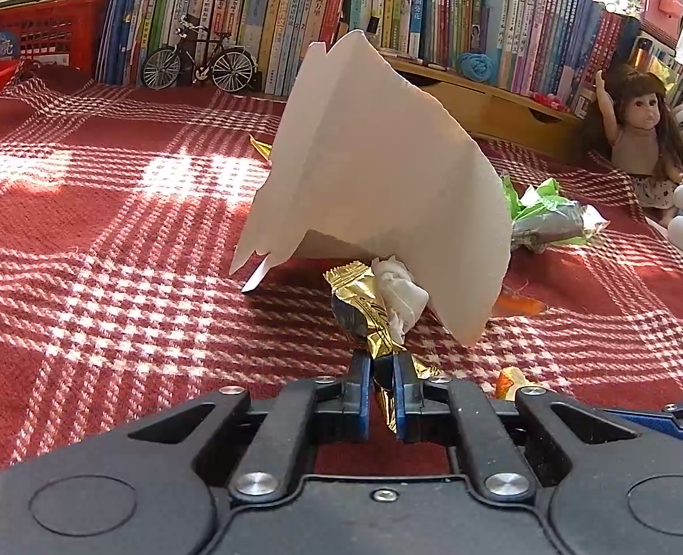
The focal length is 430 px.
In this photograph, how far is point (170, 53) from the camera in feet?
1.70

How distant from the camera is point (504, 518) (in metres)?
0.05

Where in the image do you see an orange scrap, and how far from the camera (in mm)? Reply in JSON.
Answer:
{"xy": [522, 304], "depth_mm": 286}

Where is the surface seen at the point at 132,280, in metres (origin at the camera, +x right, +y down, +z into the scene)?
(-0.122, 0.003, 0.227)

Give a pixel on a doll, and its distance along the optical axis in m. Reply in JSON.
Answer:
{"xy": [639, 137], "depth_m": 0.536}

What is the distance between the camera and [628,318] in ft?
0.99

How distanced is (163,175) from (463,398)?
0.31 metres

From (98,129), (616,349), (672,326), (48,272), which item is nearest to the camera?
(48,272)

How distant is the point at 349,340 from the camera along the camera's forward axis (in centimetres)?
22.6

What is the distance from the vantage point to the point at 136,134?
1.236 feet

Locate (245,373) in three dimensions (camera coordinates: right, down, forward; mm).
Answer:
(-47, 46, 198)

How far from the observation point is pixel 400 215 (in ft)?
0.79

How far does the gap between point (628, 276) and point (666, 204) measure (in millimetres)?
298

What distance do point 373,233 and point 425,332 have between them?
66 mm

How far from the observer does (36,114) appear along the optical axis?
1.242ft

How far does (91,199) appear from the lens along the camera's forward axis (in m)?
0.28

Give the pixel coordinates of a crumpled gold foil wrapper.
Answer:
[368, 305]

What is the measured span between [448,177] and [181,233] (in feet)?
0.57

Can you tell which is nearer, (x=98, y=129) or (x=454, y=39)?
(x=98, y=129)

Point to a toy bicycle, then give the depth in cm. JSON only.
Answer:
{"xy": [199, 62], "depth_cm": 54.8}

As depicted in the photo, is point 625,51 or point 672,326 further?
point 625,51
